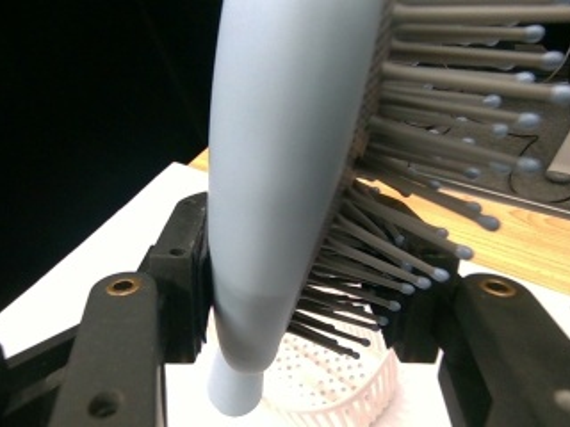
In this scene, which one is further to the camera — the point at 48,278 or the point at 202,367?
the point at 48,278

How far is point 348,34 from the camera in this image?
47 millimetres

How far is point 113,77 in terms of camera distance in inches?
43.21

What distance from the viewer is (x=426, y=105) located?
0.067m

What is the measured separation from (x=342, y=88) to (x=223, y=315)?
0.175 feet

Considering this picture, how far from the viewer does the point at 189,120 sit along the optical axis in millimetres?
1365

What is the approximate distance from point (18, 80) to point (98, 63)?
21.8 cm

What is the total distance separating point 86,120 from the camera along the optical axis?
3.500 feet

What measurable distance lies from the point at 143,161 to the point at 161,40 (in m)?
0.387

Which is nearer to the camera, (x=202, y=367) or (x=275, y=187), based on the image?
(x=275, y=187)

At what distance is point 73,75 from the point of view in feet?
3.322

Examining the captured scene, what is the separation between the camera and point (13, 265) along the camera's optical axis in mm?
999

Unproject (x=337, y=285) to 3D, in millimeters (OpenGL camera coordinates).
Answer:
(12, -16, -89)

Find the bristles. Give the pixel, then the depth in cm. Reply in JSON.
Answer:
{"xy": [378, 258], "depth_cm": 8.4}

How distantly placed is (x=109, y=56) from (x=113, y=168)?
1.076 ft

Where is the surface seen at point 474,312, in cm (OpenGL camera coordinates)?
(3.3, -1.7, -7.0)

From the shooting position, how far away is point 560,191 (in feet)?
4.034

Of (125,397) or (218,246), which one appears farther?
(218,246)
